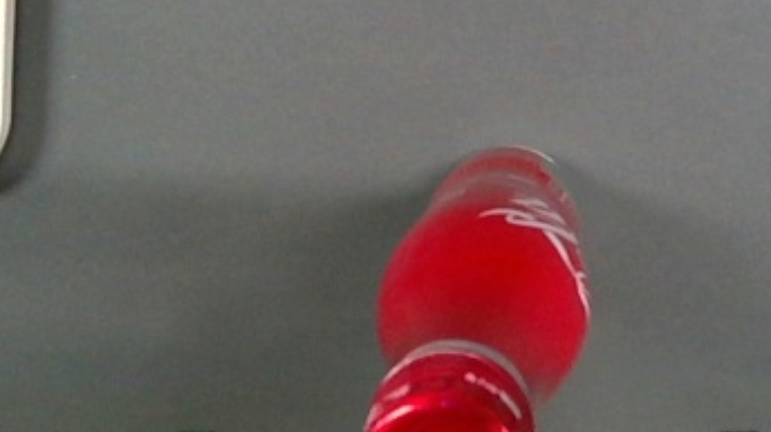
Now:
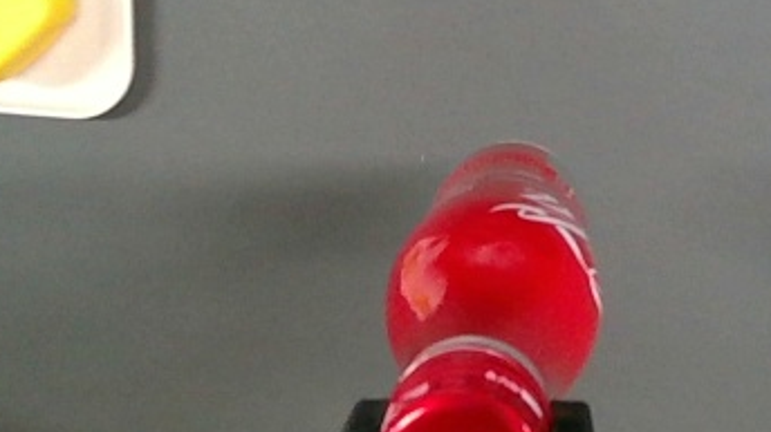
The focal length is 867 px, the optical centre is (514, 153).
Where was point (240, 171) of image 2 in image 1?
[170, 290]
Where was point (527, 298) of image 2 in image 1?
moved
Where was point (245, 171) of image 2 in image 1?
[177, 291]
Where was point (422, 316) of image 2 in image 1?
moved
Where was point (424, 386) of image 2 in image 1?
moved
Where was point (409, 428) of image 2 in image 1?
moved
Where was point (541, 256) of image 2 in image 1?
moved
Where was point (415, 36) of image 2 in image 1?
[458, 94]
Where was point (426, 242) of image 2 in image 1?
moved
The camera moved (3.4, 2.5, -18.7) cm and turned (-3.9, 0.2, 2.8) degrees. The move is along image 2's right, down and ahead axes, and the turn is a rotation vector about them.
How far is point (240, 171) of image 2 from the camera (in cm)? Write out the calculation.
Same point in image 1: (170, 290)
Lens distortion: small
Without the rotation = (170, 290) rotated by (3.9, -0.2, -2.8) degrees = (175, 247)
Parallax in y = 247 - 171 = 76 px
Pixels from centre = 247 - 153 = 94 px
Depth = (focal length · move down - pixels from centre · move ahead) / parallax = (867 · 2.5 - 94 · (-18.7)) / 76 = (2167.5 - (-1757.8)) / 76 = 3925.3 / 76 = 51.6 cm
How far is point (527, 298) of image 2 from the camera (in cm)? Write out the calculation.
Same point in image 1: it moved, so can't triangulate
Depth by eye ≈ 18.7 cm
